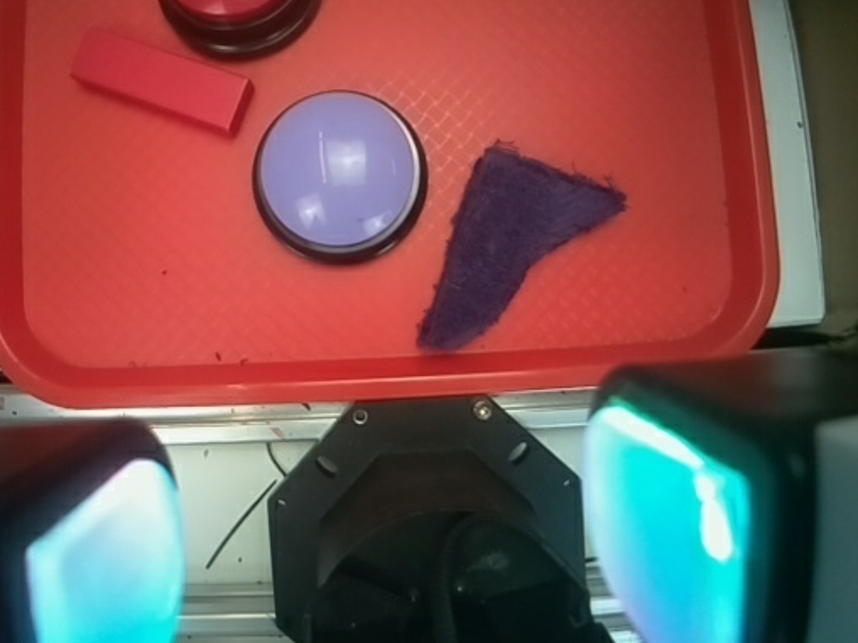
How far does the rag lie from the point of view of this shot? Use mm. Approximately 276 millimetres.
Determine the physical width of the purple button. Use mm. Approximately 77 millimetres.
